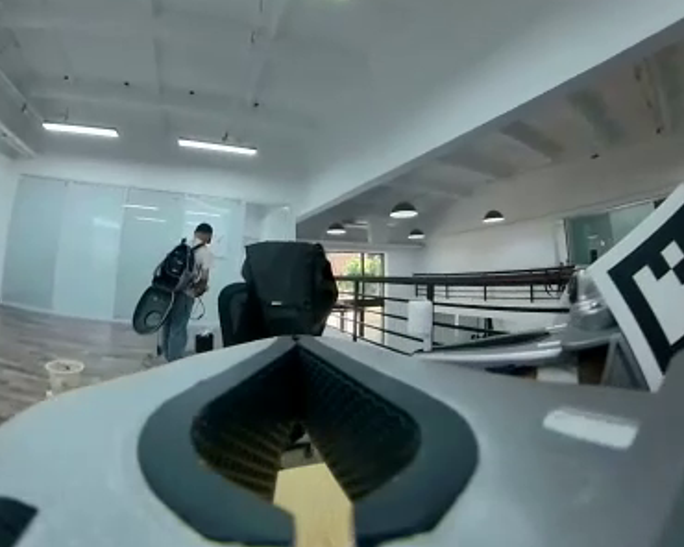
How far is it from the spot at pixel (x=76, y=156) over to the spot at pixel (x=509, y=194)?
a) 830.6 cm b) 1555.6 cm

a)

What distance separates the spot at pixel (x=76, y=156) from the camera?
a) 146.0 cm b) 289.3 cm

b)

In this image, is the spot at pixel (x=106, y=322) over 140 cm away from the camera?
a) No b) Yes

b)

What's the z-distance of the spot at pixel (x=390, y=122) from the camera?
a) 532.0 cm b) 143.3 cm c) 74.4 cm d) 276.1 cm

d)

